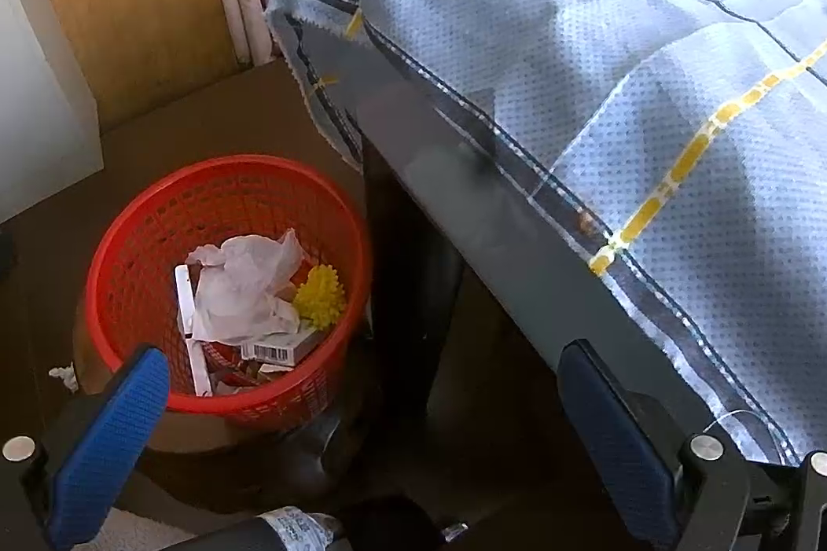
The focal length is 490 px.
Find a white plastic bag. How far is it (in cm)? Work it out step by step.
Position in the image: (238, 305)
Opposite edges: (244, 236), (251, 338)
Apparent size = sqrt((251 - 244)**2 + (338 - 236)**2) = 102 px
Real size ~ 7.7 cm
Distance from the camera = focal length * real size / apparent size = 490 * 7.7 / 102 = 37.0 cm
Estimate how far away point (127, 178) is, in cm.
118.0
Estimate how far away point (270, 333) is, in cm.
35.2
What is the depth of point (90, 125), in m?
1.203
